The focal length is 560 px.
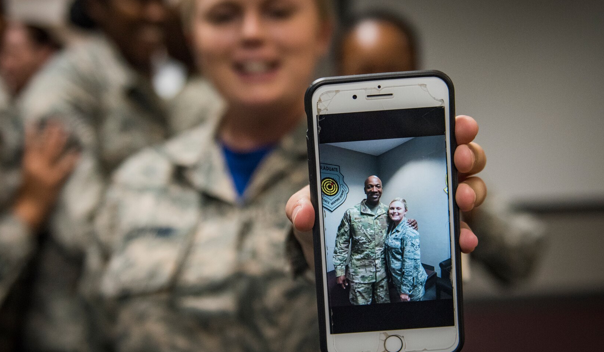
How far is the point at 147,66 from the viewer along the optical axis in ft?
3.81

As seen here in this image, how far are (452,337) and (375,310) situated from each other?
0.06m

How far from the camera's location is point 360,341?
1.23 ft

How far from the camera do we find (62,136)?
1.02m

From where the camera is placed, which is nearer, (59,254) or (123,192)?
(123,192)

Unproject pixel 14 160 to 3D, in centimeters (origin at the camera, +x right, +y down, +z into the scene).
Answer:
(-53, -3, 103)

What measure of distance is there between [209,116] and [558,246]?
2440 mm

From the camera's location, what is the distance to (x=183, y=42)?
58.5 inches

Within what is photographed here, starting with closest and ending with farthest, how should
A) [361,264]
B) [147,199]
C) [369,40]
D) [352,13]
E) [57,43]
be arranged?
[361,264] < [147,199] < [369,40] < [57,43] < [352,13]

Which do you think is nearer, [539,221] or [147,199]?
[147,199]

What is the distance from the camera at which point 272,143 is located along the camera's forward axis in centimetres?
70

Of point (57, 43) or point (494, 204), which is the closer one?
point (494, 204)

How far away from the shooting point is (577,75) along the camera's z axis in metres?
2.70

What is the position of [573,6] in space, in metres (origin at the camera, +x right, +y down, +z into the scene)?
(1.26, -0.79, 2.63)

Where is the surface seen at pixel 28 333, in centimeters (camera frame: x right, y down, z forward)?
(-50, 29, 102)

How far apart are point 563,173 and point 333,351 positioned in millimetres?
2722

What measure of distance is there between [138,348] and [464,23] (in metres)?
2.41

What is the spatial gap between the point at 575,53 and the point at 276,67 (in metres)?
2.47

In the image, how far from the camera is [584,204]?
2.86m

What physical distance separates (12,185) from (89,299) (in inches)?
14.3

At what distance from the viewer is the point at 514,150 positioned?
2.77m

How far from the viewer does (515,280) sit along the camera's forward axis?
0.84 meters

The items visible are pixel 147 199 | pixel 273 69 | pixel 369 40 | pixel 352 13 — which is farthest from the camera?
pixel 352 13
